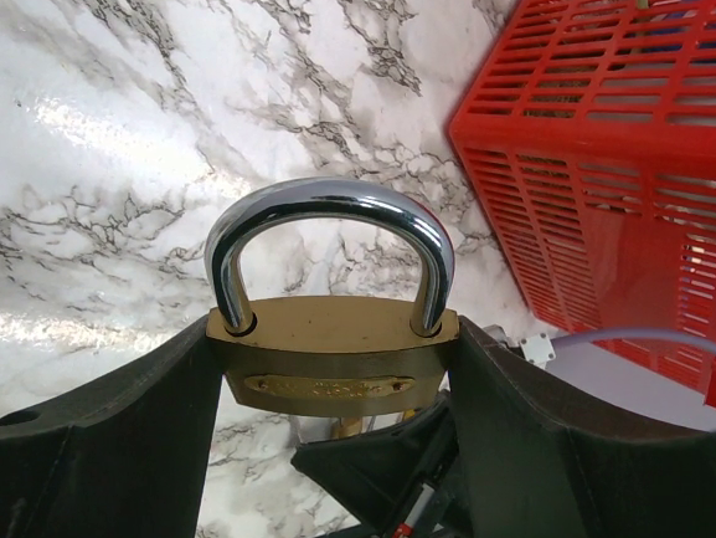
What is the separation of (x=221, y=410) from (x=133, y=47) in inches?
8.33

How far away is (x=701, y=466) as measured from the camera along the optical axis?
41 millimetres

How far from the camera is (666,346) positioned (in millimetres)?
491

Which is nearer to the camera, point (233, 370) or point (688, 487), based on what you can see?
point (688, 487)

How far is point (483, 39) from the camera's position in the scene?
42.7cm

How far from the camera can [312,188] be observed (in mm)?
95

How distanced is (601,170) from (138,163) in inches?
11.40

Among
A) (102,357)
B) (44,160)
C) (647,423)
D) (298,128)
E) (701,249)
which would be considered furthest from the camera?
(701,249)

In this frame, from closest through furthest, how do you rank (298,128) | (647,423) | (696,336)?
(647,423)
(298,128)
(696,336)

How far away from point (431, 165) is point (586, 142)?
13.0 centimetres

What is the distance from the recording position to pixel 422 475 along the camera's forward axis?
0.315 m

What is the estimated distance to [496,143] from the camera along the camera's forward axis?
37.5cm

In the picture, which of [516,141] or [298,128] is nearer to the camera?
[298,128]

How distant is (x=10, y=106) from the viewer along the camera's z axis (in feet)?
0.618

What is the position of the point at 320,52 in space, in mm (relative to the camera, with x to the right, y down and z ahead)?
(-23, -133, 296)

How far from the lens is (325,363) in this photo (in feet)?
0.410

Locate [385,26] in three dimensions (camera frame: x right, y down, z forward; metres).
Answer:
(0.019, -0.167, 0.332)

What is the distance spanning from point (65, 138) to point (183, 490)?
16.9 cm

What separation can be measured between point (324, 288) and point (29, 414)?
10.85 inches

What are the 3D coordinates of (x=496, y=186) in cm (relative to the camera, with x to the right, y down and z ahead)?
(12.3, -7.3, 43.0)

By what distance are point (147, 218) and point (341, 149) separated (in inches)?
5.55

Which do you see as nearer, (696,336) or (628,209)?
(628,209)

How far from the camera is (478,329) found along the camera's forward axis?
0.127 m
